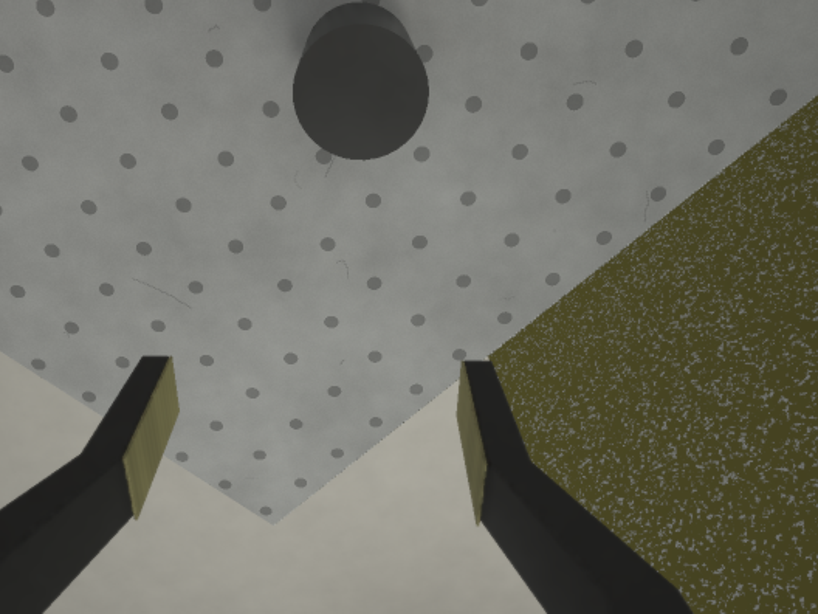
Prompt: Would the gripper have to move left or right to meet point 377,109?
A: left B: right
Response: B

Prompt: In the image from the wrist camera, what shift lines the gripper up on the cylinder located at 360,82?
A: right: 1cm and up: 5cm B: right: 1cm and down: 5cm
Response: A

Prompt: In this picture, how far from the camera is the cylinder located at 360,82?
A: 45cm B: 22cm C: 91cm D: 11cm
Response: B

Prompt: what's the side-to-side gap from the fingers to point 560,191
A: left: 10cm B: right: 10cm
Response: B

Prompt: How far is it, along the gripper's heading, from the fingertips to point 560,191?
A: 17cm B: 107cm C: 58cm D: 31cm
Response: A

Prompt: Is point 377,109 still farther away than 20cm along the line the tool tip is pointing?
A: Yes B: No
Response: B

